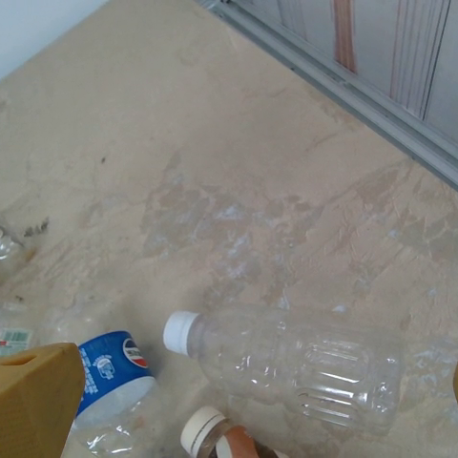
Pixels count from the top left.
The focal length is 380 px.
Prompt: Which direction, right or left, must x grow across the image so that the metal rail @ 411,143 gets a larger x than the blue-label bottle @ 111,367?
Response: right

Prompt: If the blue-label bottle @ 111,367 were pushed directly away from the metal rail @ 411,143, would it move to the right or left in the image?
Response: left

